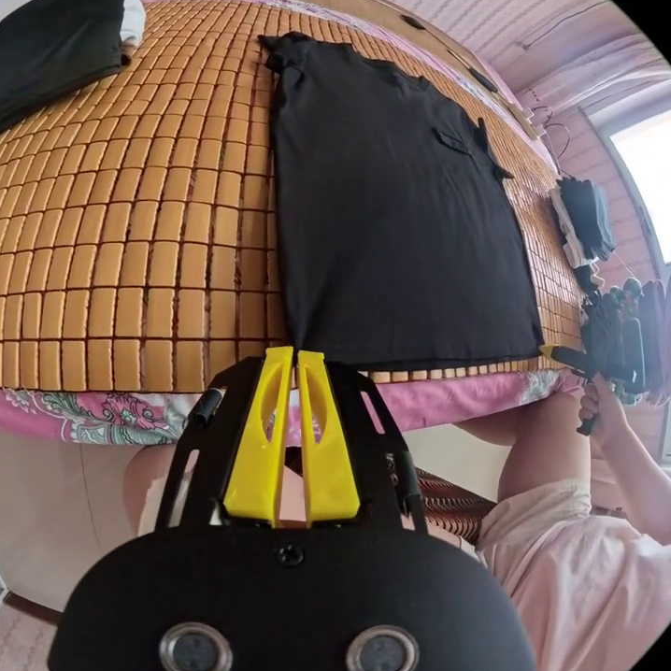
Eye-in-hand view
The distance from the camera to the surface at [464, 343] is 0.297 m.
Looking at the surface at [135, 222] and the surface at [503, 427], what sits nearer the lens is the surface at [135, 222].
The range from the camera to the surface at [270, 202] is 0.214 m.
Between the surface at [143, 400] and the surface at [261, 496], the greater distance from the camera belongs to the surface at [143, 400].
